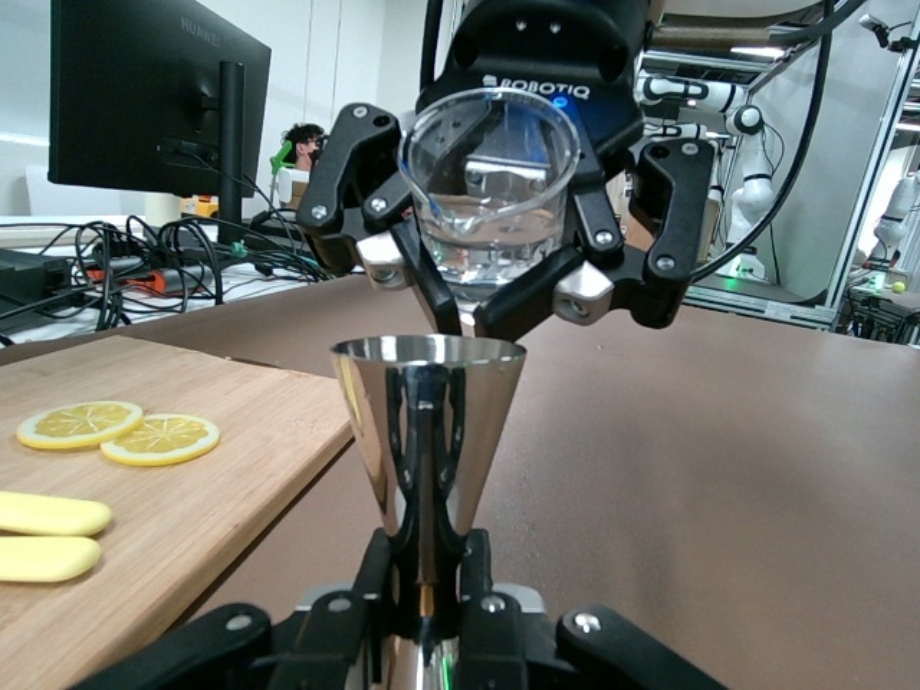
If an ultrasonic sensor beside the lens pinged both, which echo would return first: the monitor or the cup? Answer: the cup
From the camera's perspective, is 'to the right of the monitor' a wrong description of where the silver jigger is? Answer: no
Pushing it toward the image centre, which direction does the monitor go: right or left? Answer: right
